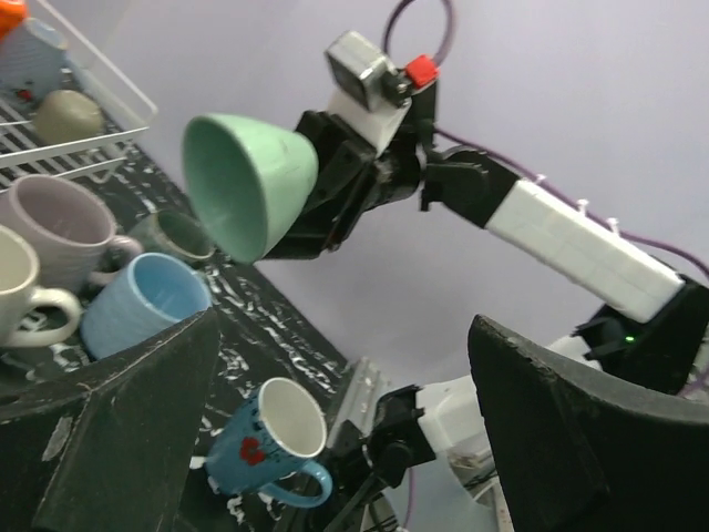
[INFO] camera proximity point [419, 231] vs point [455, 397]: Point [455, 397]
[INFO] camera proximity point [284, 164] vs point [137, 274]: Point [284, 164]
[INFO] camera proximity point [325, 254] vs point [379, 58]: Point [379, 58]
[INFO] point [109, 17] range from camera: 75 centimeters
